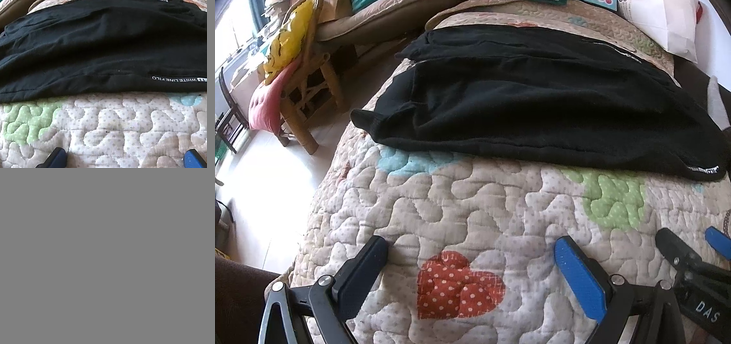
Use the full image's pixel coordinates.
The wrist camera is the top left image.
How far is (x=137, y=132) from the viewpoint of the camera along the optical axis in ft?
0.360

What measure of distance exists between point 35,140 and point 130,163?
0.087 m

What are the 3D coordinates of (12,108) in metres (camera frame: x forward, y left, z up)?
(0.143, 0.111, -0.023)

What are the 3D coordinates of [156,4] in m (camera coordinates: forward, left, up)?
(0.260, -0.104, 0.178)

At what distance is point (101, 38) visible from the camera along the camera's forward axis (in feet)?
0.580

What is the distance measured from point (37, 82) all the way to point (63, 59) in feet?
0.141

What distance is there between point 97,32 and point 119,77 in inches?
3.21

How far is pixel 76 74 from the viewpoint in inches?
5.82

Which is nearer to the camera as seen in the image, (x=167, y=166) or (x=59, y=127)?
(x=167, y=166)

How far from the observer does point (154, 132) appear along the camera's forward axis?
0.352 ft

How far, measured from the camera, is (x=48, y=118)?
0.422 feet

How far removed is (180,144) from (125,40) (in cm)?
13.9

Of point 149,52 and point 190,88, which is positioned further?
point 149,52

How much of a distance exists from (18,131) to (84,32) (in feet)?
0.477

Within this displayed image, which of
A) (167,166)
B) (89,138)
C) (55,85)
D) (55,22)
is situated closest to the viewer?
(167,166)

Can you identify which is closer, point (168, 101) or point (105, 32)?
point (168, 101)

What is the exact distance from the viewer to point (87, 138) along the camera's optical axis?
0.364 feet

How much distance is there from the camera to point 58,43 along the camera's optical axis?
17.4 cm

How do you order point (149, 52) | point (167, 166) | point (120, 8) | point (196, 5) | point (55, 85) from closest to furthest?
point (167, 166) < point (55, 85) < point (149, 52) < point (120, 8) < point (196, 5)

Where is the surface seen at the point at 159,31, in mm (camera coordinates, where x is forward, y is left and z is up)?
(180, -75, 78)

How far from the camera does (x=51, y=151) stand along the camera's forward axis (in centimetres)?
10.5

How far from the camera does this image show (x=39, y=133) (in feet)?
0.388

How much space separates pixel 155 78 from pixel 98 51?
3.09 inches
